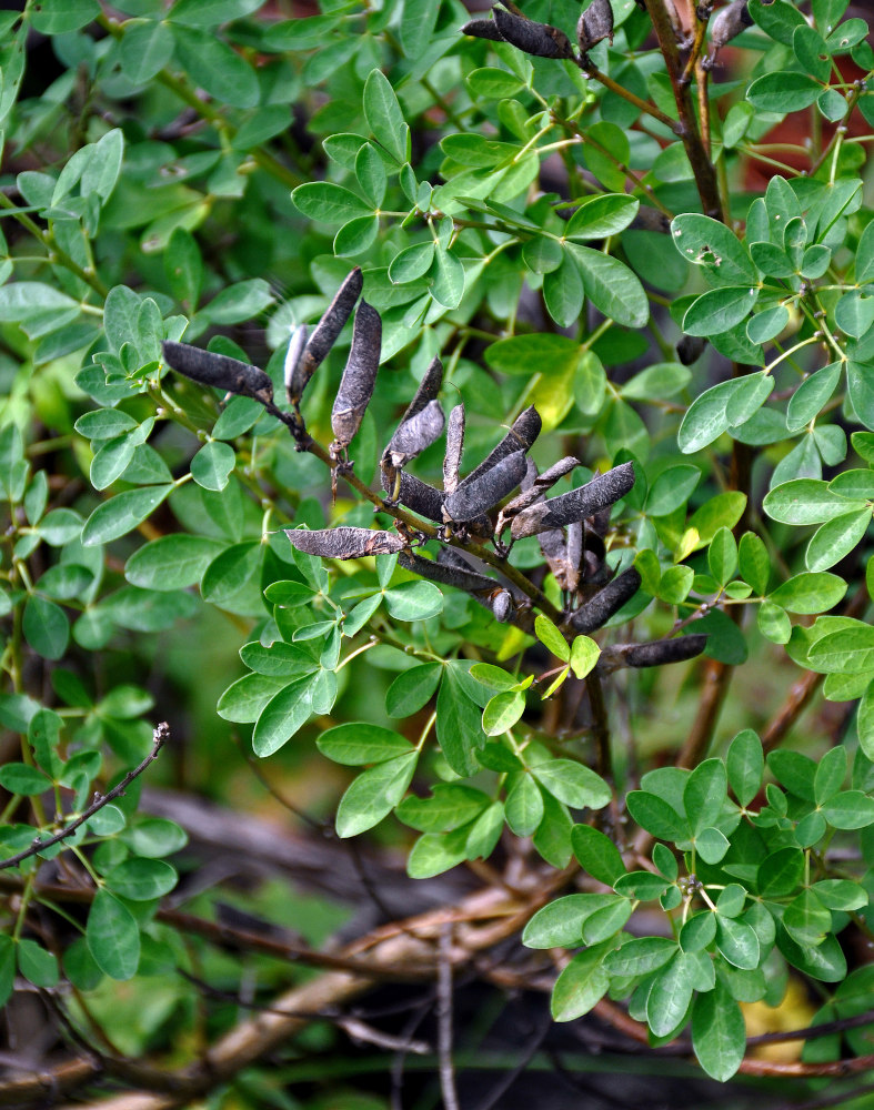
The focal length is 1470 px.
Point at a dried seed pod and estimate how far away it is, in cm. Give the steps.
Position in the image: (357, 376)
Edges: (335, 453), (373, 309)
Size in pixels = √((373 − 335)² + (453 − 309)²) = 149 px
True size ≈ 3.4 cm
Depth = focal length × true size ÷ size in pixels = 1470 × 3.4 ÷ 149 = 33.5 cm
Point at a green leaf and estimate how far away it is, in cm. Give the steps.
Position in the image: (361, 744)
Edges: (315, 743), (411, 745)
Size in pixels = √((411 − 315)² + (745 − 743)²) = 96 px
True size ≈ 2.6 cm
Depth = focal length × true size ÷ size in pixels = 1470 × 2.6 ÷ 96 = 39.8 cm
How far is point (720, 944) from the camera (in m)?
0.368
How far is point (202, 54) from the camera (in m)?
0.478
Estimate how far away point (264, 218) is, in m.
0.549
